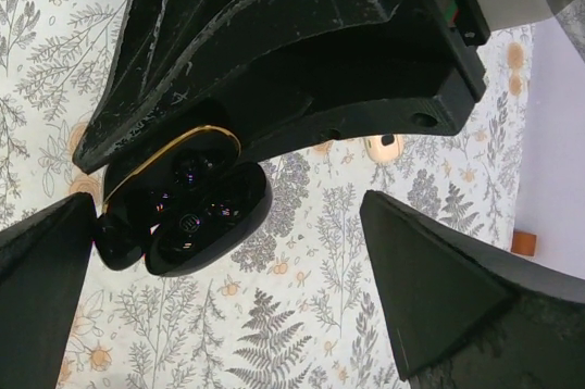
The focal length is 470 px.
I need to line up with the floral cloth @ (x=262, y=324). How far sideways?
Right by 3.3 centimetres.
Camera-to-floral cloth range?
47.2 centimetres.
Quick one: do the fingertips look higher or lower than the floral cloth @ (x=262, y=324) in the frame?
Higher.
